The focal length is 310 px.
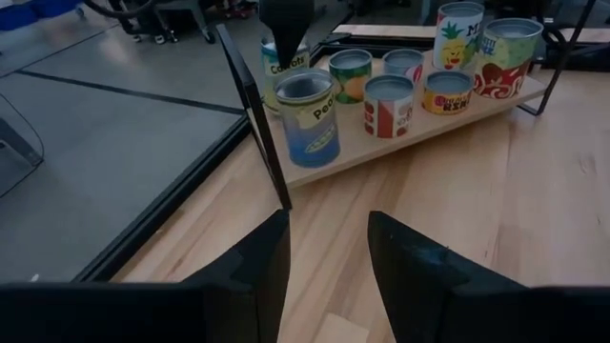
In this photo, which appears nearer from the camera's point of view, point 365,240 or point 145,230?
point 365,240

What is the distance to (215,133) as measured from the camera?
2.072m

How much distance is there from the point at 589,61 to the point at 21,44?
229.62 inches

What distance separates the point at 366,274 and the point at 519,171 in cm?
23.9

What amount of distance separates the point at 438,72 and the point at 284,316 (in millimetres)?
374

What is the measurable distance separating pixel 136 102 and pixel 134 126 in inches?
15.84

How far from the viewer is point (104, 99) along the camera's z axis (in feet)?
8.898

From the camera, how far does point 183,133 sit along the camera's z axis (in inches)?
84.07

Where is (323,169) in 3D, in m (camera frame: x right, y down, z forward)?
(0.020, -0.007, 0.376)

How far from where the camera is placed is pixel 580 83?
492 millimetres

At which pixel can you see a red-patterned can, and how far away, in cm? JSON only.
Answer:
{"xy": [505, 55], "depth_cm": 38.2}

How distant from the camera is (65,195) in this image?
184.1 centimetres

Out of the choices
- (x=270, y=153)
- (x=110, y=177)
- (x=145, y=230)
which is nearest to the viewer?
(x=270, y=153)

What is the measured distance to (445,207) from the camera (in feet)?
1.174

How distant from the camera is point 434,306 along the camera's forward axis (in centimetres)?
6.4

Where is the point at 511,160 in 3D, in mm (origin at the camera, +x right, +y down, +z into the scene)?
(264, -19, 396)

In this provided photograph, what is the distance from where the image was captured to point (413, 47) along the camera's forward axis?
0.659m

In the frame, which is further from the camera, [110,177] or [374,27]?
[110,177]
